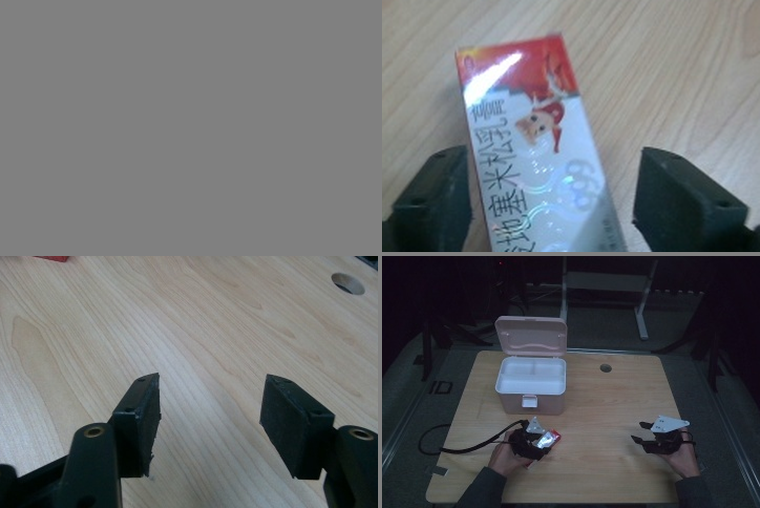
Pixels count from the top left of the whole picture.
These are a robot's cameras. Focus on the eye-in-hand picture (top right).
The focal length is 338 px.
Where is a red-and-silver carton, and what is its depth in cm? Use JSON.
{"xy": [543, 209], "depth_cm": 10.2}
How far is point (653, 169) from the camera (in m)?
0.090
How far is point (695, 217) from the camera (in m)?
0.072
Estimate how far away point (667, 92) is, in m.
0.144
